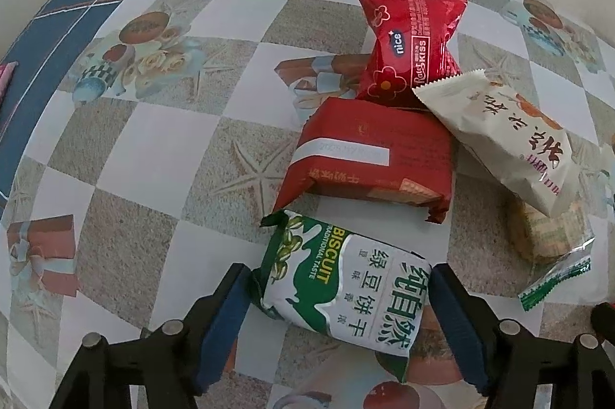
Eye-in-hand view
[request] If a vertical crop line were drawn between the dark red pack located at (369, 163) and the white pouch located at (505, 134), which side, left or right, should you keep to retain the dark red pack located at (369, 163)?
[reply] Left
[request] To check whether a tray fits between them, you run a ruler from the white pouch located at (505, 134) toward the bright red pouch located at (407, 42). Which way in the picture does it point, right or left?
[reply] Left
